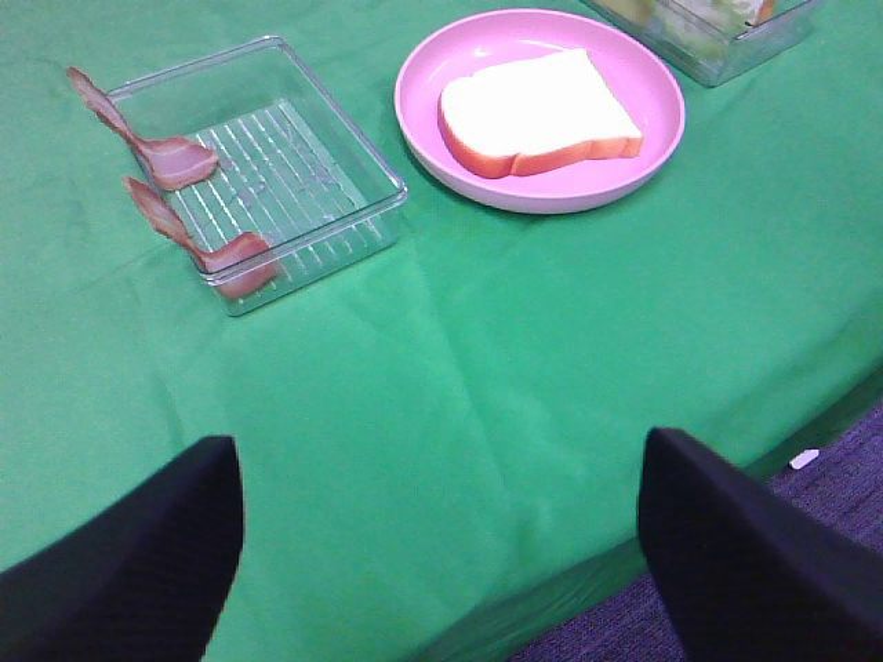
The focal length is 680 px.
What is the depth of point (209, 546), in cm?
10.4
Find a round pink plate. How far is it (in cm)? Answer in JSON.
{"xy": [476, 42], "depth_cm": 55.3}
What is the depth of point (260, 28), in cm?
59.3
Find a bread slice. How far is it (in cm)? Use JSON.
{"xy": [544, 113], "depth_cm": 49.3}
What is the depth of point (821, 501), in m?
1.059
